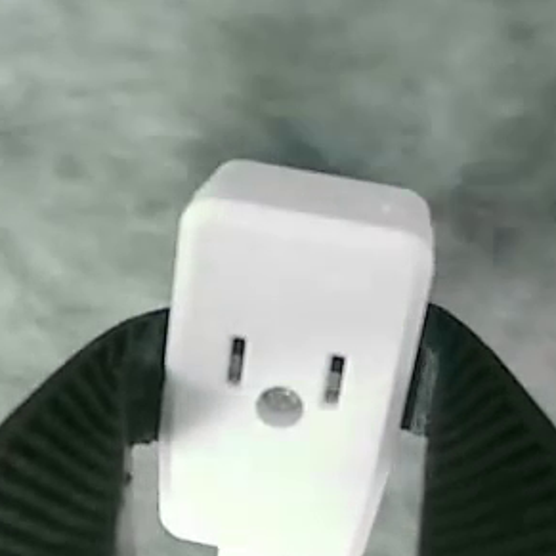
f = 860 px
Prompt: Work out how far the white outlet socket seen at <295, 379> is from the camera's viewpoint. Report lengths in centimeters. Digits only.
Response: 10.9

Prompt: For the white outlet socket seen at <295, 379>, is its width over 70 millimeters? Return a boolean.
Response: False

